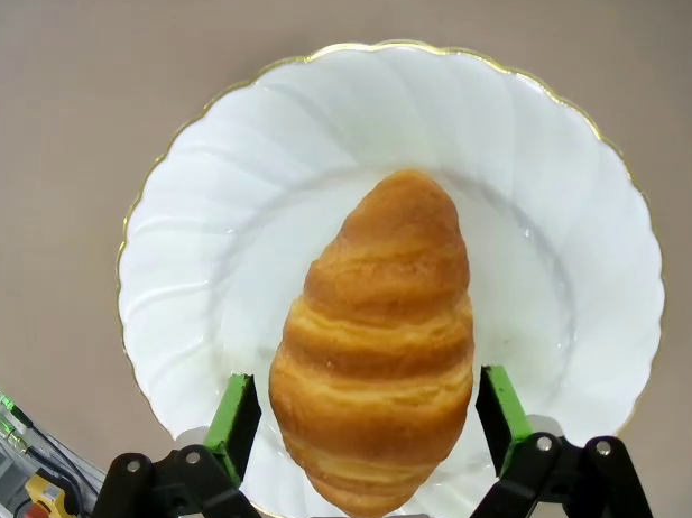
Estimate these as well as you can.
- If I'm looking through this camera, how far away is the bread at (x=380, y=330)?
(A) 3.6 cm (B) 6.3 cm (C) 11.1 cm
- C
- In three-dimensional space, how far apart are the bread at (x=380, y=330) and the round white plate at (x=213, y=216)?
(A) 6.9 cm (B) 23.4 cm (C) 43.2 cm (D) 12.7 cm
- A
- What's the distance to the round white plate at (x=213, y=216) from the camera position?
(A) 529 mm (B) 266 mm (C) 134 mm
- C
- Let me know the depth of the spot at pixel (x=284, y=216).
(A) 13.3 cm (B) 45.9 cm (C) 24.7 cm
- A
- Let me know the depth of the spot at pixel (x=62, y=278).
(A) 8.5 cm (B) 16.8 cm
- B
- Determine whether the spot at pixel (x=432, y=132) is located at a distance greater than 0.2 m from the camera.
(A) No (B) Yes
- A
